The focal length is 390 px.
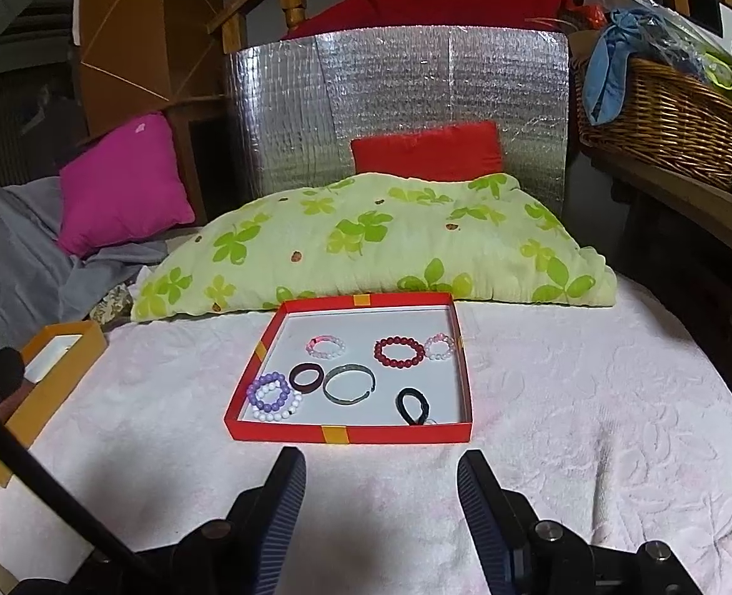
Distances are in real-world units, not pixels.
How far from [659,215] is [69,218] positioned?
5.529ft

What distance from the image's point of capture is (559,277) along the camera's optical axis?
565mm

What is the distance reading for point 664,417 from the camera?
1.148ft

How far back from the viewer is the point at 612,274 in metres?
0.592

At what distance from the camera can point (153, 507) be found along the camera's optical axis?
1.037ft

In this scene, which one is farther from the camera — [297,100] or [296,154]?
[296,154]

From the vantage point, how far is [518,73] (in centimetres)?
87.7

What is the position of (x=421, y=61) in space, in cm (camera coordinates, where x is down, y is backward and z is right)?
(-67.9, -93.7, 14.9)

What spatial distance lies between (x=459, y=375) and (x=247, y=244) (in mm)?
437

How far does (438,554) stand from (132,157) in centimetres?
106.7

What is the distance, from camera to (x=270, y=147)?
3.774ft

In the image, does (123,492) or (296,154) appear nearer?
(123,492)

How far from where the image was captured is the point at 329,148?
1.124 meters

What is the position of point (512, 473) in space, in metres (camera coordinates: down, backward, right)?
(0.166, -0.322, 0.142)

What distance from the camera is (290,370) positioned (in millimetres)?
493

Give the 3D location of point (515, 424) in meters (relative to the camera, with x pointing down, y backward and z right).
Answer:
(0.134, -0.379, 0.164)

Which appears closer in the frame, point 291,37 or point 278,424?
point 278,424

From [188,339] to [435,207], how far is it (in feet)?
1.649

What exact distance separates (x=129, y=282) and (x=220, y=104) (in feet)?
2.229

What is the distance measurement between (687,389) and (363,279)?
0.523 metres

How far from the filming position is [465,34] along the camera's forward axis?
2.836 feet

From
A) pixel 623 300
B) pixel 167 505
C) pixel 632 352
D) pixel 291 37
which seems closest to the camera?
pixel 167 505

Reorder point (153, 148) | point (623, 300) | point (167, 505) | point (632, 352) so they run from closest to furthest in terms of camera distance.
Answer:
point (167, 505) → point (632, 352) → point (623, 300) → point (153, 148)
